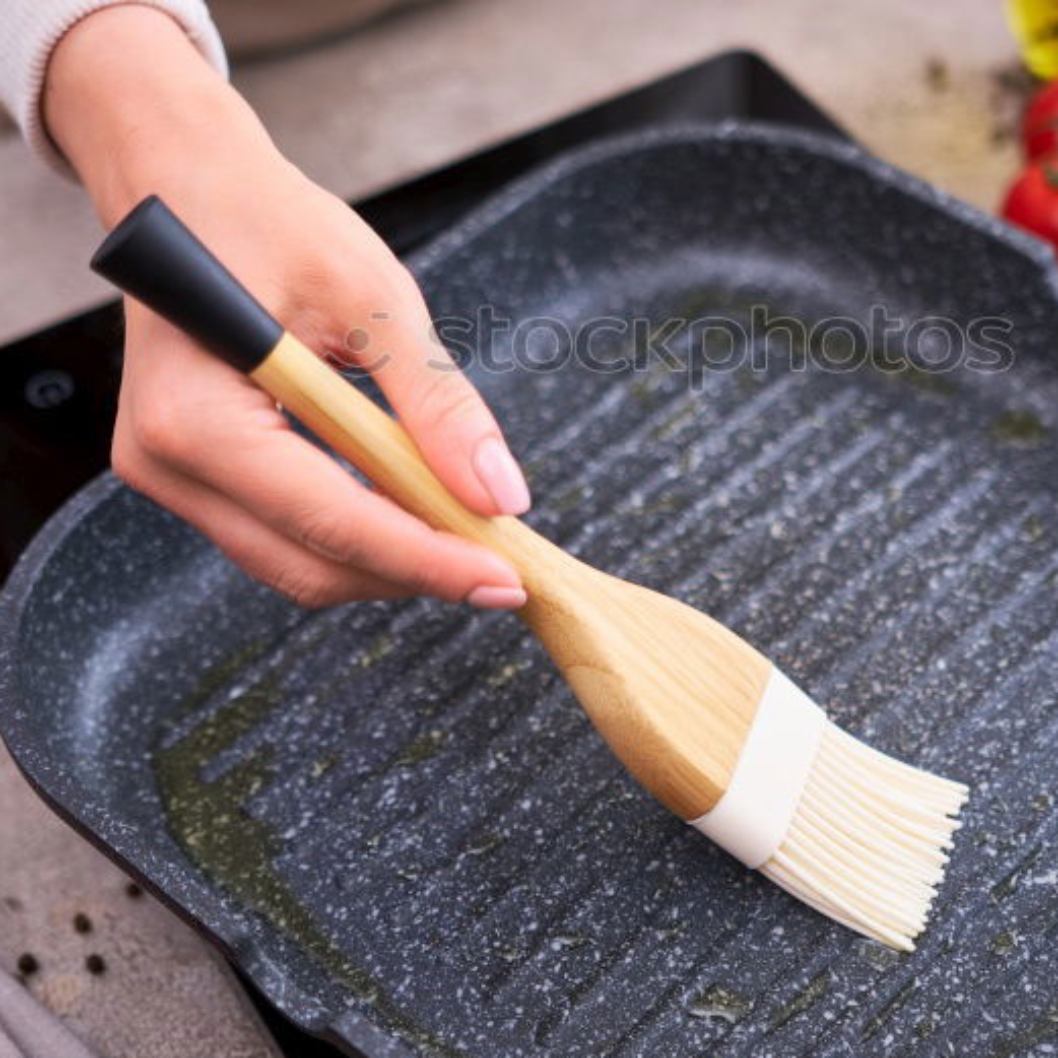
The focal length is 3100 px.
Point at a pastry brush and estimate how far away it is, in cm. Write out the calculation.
Location: (610, 640)
Endpoints: (116, 232), (927, 902)
Apparent span = sqrt((927 - 116)^2 + (902 - 232)^2) = 1052 px
True span: about 23.4 cm
Depth = focal length * true span / apparent span = 3100 * 23.4 / 1052 = 69.0 cm
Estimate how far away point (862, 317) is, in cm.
83.6
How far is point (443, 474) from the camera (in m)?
0.68
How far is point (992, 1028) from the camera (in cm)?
67.6
